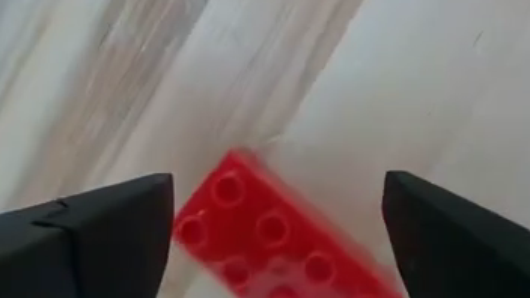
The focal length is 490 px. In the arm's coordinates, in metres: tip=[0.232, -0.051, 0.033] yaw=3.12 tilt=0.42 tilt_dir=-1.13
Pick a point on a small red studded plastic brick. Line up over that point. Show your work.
Small red studded plastic brick: at (288, 280)
Spot straight below the gripper: (293, 174)
Offset right in the image ≈ 0.001 m
Offset up in the image ≈ -0.026 m
Image right, in the arm's axes = (cos(yaw), sin(yaw)) = (cos(3.12), sin(3.12)) = (-1.000, 0.022)
Image up, in the arm's axes = (-sin(yaw), cos(yaw)) = (-0.022, -1.000)
Move = offset right × image right + offset up × image up = 0.001 × (-1.000, 0.022) + (-0.026) × (-0.022, -1.000) = (0.000, 0.026) m
Target = tip + move = (0.232, -0.051) + (0.000, 0.026) = (0.232, -0.025) m
Length of the move = √(0.000² + 0.026²) = 0.026 m
Already lined up (within 0.02 m)? 0.026 ≥ 0.02, so no
